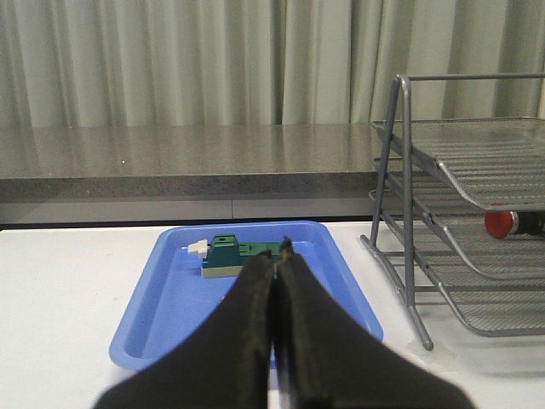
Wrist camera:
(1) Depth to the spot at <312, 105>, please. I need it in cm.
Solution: 131.0 cm.
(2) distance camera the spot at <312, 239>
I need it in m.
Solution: 0.669 m.
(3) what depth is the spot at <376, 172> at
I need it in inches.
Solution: 29.3 in.
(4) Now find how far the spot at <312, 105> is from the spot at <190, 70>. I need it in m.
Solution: 0.388 m.
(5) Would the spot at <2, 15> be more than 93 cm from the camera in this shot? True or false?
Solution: True.
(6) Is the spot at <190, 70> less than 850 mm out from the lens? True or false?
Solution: False.
